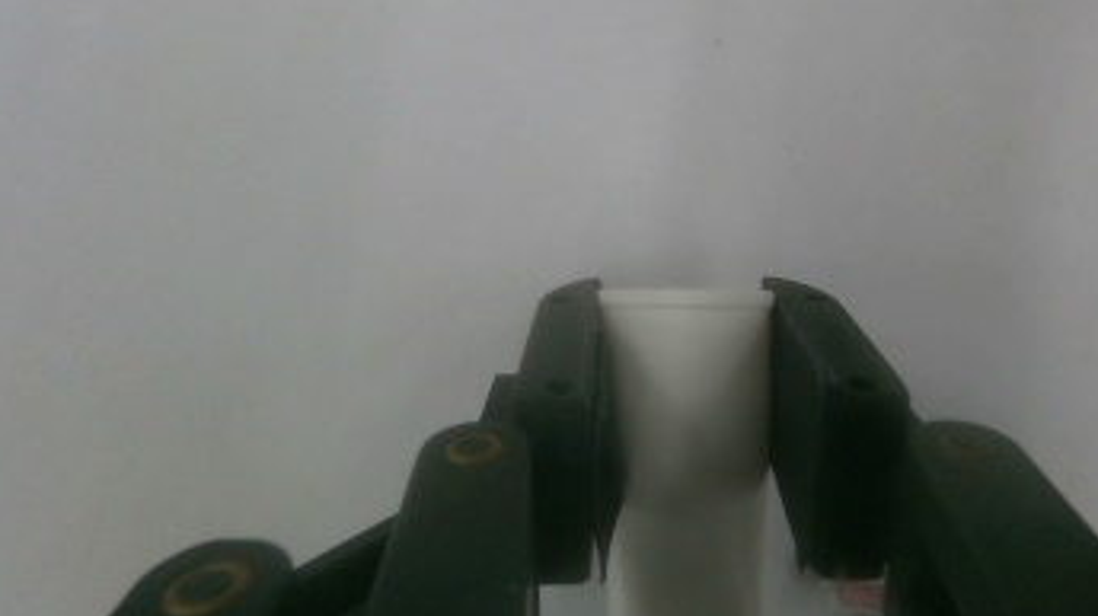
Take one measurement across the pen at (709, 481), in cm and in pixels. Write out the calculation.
Physical size: about 1.8 cm
Edges: (624, 481), (764, 481)
Apparent size = 764 - 624 = 140 px
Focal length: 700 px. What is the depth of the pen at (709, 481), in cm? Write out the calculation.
Distance = focal length * physical size / apparent size = 700 * 1.8 / 140 = 9.0 cm
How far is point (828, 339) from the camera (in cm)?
8.3
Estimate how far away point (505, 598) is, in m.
0.052
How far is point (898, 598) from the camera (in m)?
0.073
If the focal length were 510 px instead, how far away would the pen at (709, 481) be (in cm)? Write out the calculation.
Distance = focal length * physical size / apparent size = 510 * 1.8 / 140 = 6.6 cm
